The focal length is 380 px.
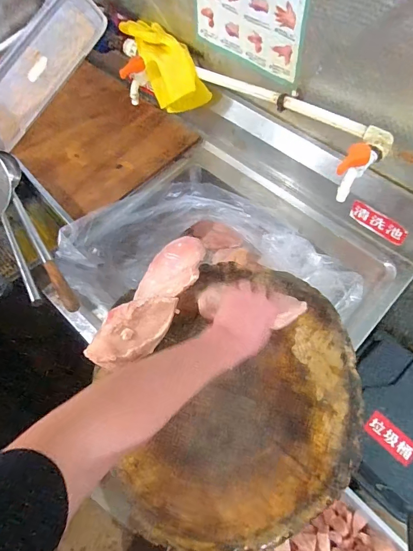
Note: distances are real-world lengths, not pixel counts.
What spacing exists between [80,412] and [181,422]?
0.267m

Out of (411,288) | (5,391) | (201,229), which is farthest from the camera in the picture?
(201,229)

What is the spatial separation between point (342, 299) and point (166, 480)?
44.3cm

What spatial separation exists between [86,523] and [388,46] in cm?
142.2

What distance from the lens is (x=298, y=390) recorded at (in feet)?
1.935

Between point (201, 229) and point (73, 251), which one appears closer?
point (73, 251)

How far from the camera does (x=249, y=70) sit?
0.757 m

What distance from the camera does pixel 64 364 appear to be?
0.792 meters

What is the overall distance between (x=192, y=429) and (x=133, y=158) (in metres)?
0.647

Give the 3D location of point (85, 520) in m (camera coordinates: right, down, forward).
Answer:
(-0.377, 0.763, 1.173)

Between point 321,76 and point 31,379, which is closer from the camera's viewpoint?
point 321,76

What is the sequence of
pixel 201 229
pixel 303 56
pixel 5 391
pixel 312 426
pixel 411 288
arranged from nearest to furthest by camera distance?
pixel 312 426 < pixel 303 56 < pixel 5 391 < pixel 411 288 < pixel 201 229

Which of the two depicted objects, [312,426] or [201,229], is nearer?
[312,426]

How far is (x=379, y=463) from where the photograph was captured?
2.935ft

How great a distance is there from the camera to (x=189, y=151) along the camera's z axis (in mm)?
935

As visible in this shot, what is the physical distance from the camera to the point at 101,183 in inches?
34.89

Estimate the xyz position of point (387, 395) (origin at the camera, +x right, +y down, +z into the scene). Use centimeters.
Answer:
(46.9, 31.2, 97.5)

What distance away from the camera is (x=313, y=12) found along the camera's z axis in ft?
1.886

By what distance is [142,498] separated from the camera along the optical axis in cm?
52.6

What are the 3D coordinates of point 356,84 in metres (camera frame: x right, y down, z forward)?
(0.245, -0.312, 0.613)

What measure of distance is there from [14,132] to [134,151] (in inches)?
11.51

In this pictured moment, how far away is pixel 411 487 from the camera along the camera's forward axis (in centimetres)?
86.4

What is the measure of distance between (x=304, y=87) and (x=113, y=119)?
0.503m
